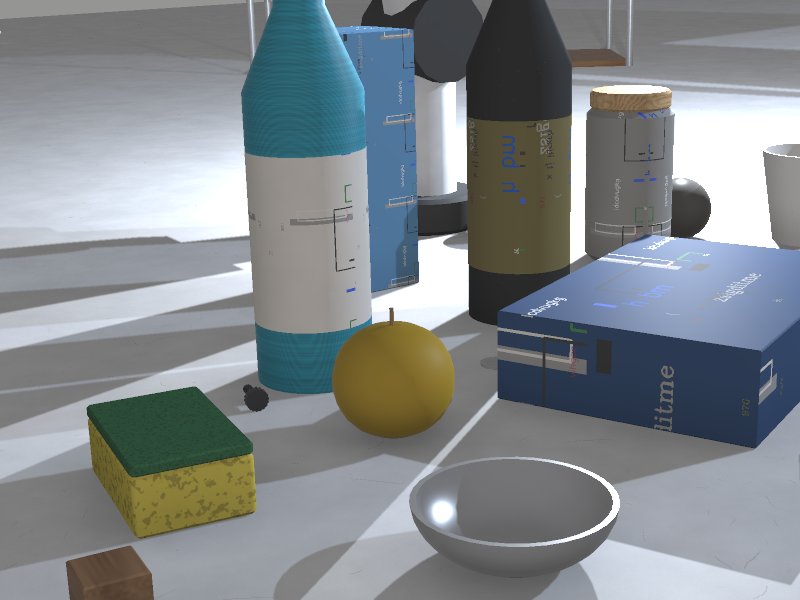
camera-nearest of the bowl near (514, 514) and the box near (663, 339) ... The bowl.
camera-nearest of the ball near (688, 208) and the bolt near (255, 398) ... The bolt.
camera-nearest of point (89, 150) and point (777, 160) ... Point (777, 160).
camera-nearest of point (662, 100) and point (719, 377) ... Point (719, 377).
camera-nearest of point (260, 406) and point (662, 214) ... Point (260, 406).
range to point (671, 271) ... 33 inches.
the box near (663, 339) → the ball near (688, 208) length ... 18 inches.
